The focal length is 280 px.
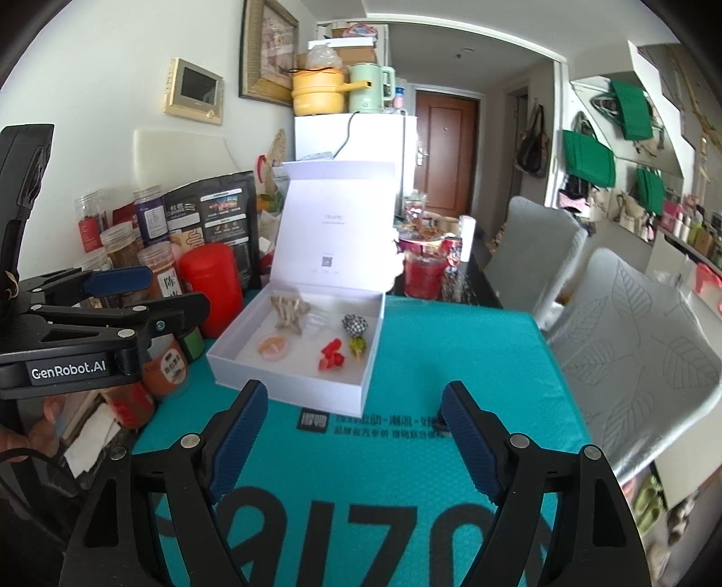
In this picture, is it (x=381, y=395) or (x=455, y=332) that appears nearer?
(x=381, y=395)

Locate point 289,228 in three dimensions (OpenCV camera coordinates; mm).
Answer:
(-127, -156, 519)

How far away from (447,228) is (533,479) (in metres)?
0.911

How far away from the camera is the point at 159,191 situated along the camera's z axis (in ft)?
1.187

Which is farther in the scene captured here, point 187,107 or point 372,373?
point 187,107

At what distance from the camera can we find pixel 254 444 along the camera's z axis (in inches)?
11.45

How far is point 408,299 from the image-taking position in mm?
559

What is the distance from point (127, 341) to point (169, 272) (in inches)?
13.49

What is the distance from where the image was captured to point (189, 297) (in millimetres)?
125

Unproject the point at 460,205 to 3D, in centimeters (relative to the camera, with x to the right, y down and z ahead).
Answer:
(155.3, -150.6, 366.8)

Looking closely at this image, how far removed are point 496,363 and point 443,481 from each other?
0.221m

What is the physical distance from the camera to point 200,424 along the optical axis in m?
0.306

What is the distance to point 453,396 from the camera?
103mm

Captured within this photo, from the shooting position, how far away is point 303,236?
0.513 meters

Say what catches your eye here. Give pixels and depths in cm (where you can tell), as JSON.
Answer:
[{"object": "black clip", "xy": [440, 423]}, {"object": "box", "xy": [289, 384], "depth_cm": 32.8}]

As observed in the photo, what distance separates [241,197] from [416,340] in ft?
1.417

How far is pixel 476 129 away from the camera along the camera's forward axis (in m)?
2.995

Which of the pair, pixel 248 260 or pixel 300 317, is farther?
pixel 248 260
